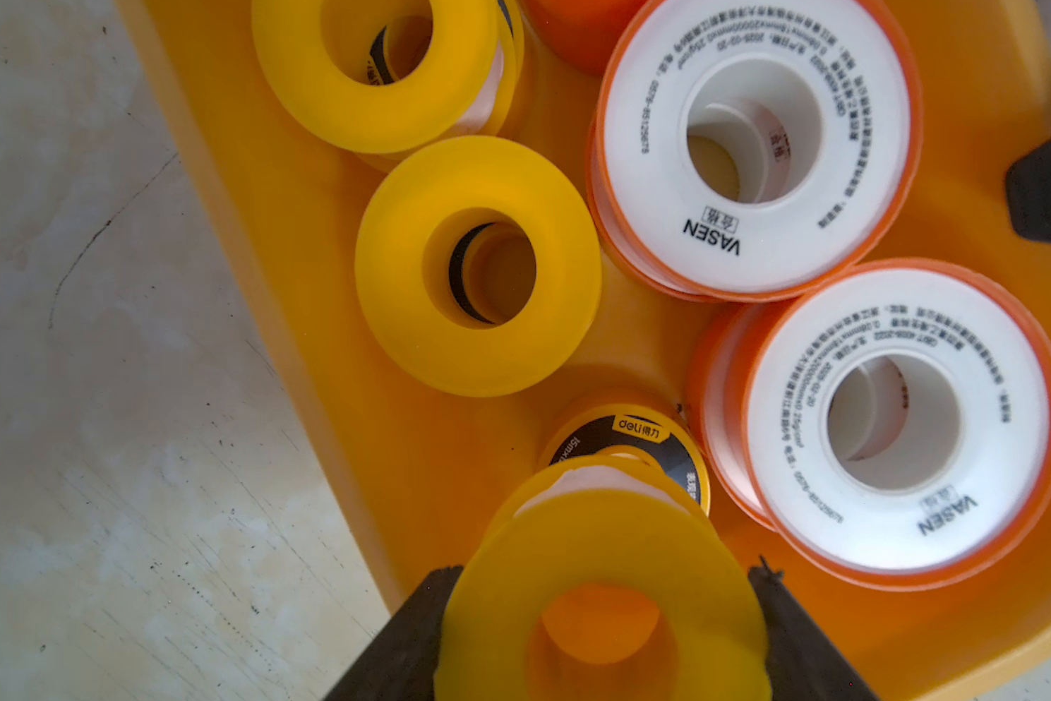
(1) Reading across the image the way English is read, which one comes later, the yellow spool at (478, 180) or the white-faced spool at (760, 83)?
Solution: the white-faced spool
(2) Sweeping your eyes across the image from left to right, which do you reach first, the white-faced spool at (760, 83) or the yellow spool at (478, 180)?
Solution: the yellow spool
